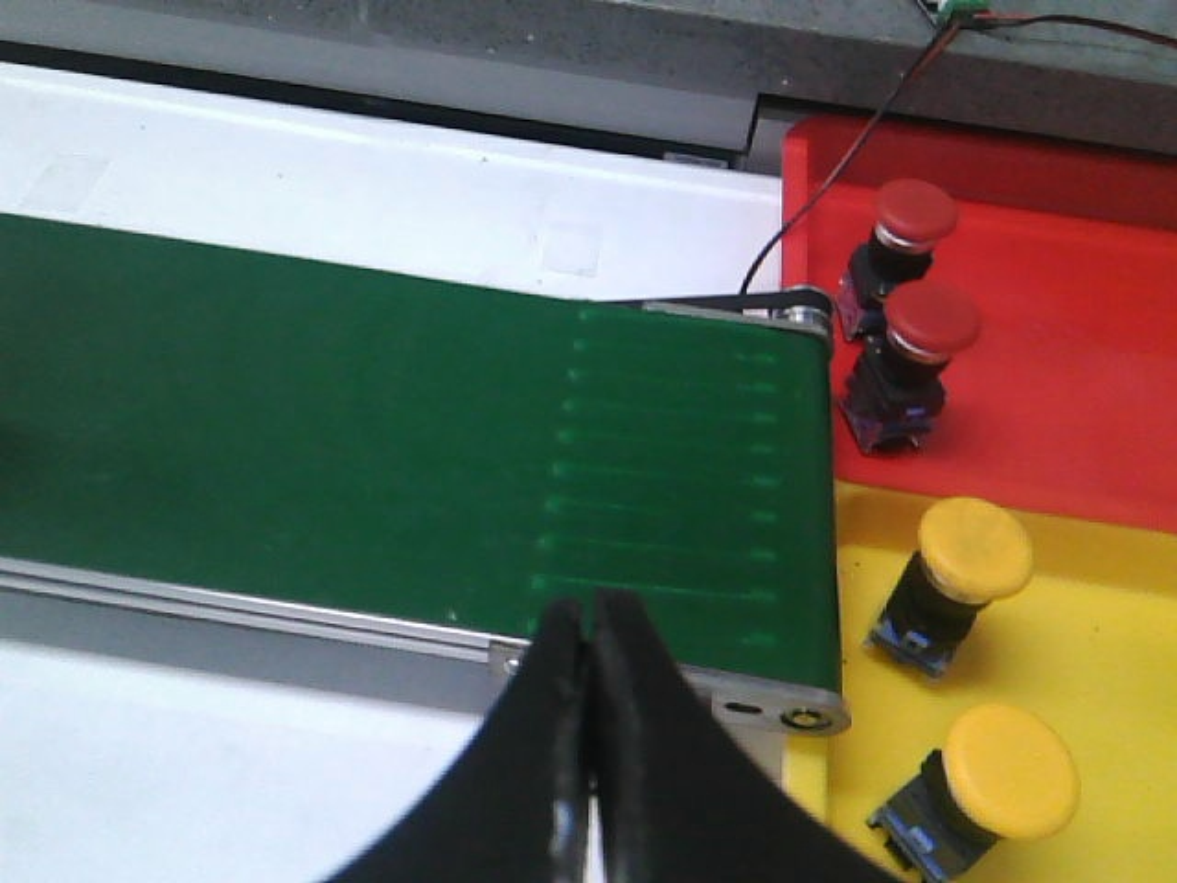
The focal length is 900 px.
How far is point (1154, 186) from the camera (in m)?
0.500
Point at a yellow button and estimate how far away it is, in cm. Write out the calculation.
Pixel: (1012, 771)
Opposite edges: (967, 815), (1052, 730)
Span in pixels = √((1052 − 967)² + (815 − 730)²) = 120 px
Real span ≈ 3.6 cm
Depth = focal length × real span ÷ span in pixels = 900 × 3.6 ÷ 120 = 27.0 cm
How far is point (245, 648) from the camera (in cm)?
34.7
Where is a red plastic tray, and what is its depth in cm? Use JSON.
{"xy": [1060, 414], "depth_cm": 43.5}
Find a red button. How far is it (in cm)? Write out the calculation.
Pixel: (916, 212)
Opposite edges: (878, 210), (957, 210)
Span in pixels = 957 − 878 = 79 px
Real span ≈ 3.4 cm
Depth = focal length × real span ÷ span in pixels = 900 × 3.4 ÷ 79 = 38.7 cm
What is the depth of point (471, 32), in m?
0.491
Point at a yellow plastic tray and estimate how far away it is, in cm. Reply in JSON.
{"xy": [1080, 648], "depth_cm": 36.1}
